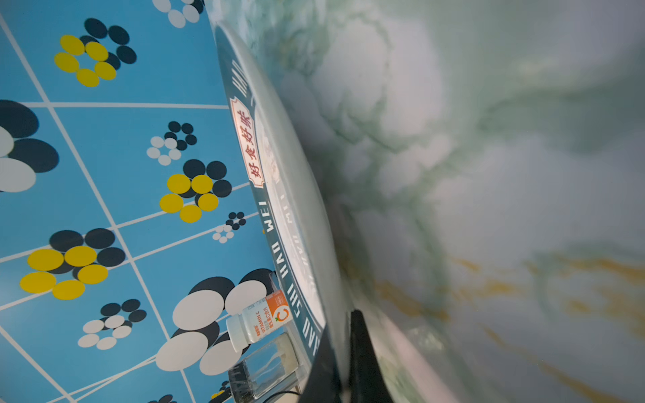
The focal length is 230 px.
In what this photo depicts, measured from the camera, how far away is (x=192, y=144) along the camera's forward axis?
31.0 centimetres

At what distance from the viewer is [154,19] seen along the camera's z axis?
0.253m

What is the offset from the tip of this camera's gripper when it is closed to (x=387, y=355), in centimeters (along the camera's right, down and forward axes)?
(2.4, 1.8, 0.9)

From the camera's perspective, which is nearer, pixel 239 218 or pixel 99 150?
pixel 99 150

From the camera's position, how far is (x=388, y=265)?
8.5cm

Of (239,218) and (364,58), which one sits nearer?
(364,58)

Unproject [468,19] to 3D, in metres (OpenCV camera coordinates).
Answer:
(0.025, -0.031, 0.042)

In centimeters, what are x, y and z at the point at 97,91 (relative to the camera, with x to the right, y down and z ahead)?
(-26.2, -10.8, 24.8)

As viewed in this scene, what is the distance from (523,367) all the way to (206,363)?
55.0 centimetres

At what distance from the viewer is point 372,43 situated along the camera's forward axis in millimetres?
62

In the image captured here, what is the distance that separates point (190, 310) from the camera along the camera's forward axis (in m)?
0.384

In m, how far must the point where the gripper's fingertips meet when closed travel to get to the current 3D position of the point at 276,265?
0.115

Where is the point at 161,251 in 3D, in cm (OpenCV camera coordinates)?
(-25.6, 7.5, 33.2)

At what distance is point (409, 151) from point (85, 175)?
373mm

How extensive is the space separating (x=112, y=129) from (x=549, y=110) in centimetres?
37.7

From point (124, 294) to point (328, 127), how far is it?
412mm

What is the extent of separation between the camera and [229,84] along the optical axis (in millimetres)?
137

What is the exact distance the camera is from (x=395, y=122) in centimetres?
6.3

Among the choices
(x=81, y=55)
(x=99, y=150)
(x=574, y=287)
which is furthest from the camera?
(x=99, y=150)

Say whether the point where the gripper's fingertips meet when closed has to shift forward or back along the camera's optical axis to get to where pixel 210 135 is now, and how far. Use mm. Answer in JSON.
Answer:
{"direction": "forward", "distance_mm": 222}

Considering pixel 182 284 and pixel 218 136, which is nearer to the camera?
pixel 218 136

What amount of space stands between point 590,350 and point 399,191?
4.7cm

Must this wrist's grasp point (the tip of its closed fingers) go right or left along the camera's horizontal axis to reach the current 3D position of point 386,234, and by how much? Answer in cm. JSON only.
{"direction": "right", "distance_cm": 1.8}

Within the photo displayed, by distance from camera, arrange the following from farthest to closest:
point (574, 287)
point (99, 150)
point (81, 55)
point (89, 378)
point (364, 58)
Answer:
point (89, 378)
point (99, 150)
point (81, 55)
point (364, 58)
point (574, 287)

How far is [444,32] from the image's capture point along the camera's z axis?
46mm

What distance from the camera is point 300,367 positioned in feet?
1.334

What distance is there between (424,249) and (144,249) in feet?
1.294
